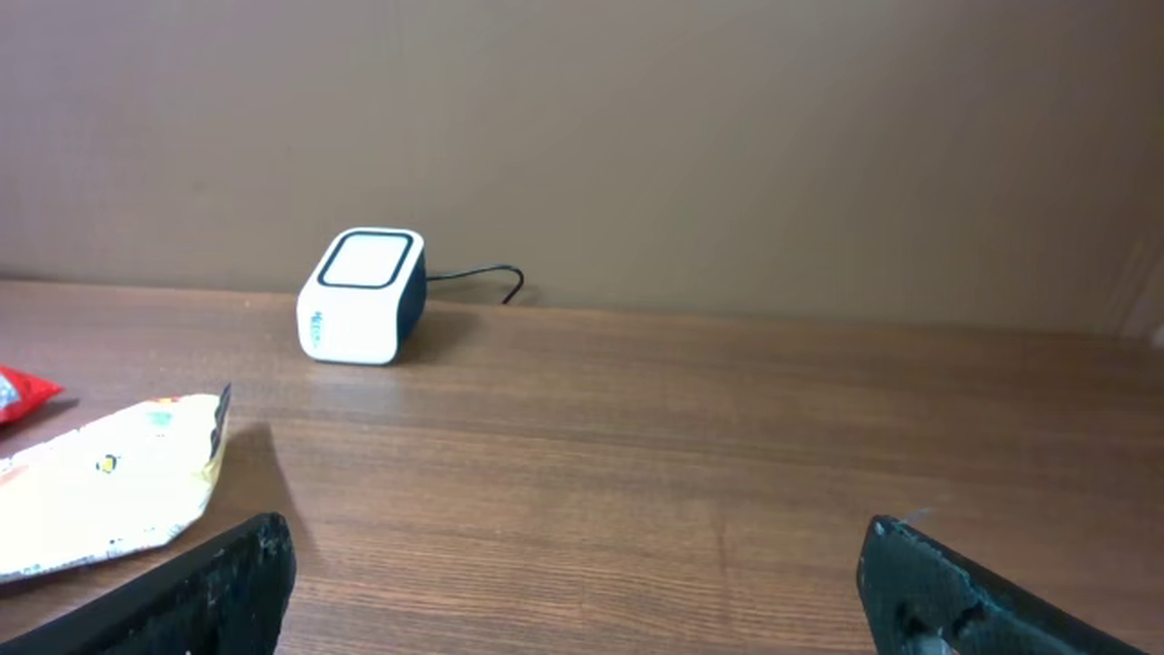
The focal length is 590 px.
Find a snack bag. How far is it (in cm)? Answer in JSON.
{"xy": [106, 490], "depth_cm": 31.0}
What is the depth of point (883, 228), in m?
0.581
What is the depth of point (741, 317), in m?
0.632
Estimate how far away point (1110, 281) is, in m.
0.584
